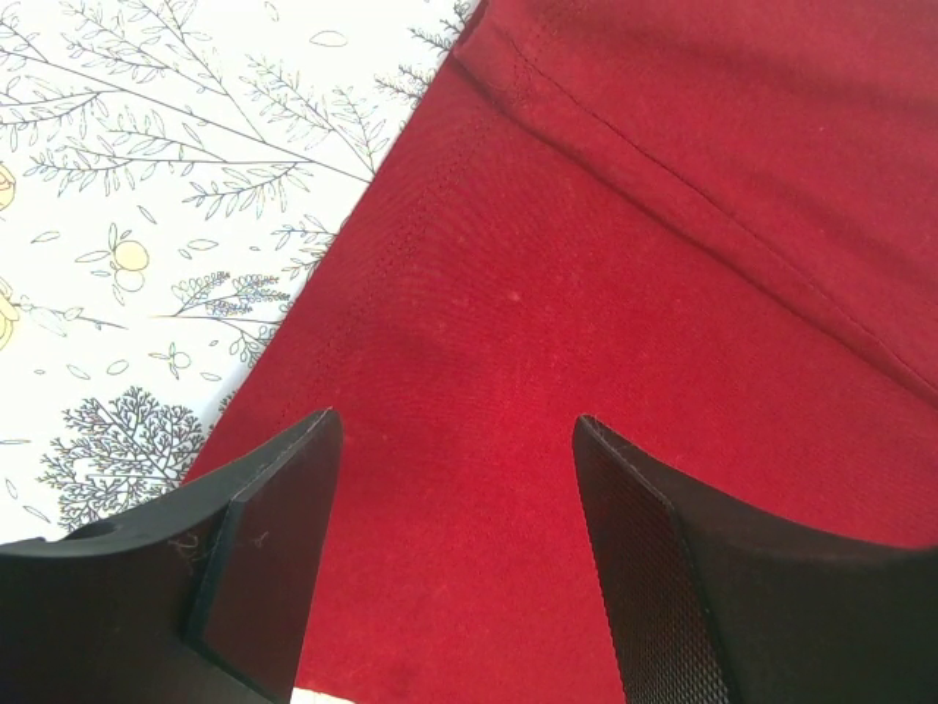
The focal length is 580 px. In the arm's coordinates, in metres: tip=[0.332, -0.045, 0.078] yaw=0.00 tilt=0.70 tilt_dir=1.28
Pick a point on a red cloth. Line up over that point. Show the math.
Red cloth: pixel (650, 216)
Going straight down, the gripper lands at: (413, 370)
Offset right in the picture ≈ 0.088 m
Offset up in the picture ≈ 0.055 m
Picture right, in the arm's axes = (cos(yaw), sin(yaw)) = (cos(0.00), sin(0.00)) = (1.000, 0.000)
Picture up, in the arm's axes = (-sin(yaw), cos(yaw)) = (0.000, 1.000)
Move = offset right · picture right + offset up · picture up = 0.088 · (1.000, 0.000) + 0.055 · (0.000, 1.000) = (0.088, 0.055) m
New position = tip + move = (0.332, -0.045) + (0.088, 0.055) = (0.420, 0.010) m
Length of the move = √(0.088² + 0.055²) = 0.104 m
Lined up already (within 0.02 m)? 0.104 ≥ 0.02, so no
